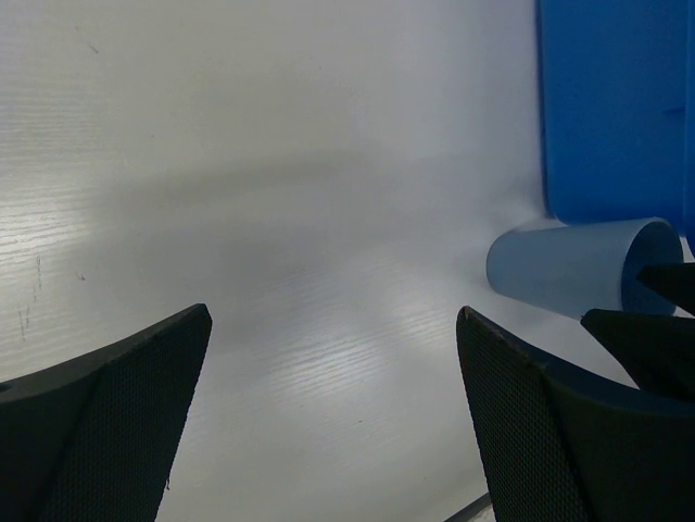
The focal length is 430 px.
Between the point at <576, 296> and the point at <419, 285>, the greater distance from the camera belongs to the point at <419, 285>.
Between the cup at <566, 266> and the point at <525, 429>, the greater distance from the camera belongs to the cup at <566, 266>.
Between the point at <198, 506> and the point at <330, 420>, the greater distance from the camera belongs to the point at <330, 420>.
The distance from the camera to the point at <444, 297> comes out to 371 mm.
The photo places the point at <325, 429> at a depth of 323 mm.
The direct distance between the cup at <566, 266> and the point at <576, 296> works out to 22 mm.
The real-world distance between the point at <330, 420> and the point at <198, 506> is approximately 105 mm.
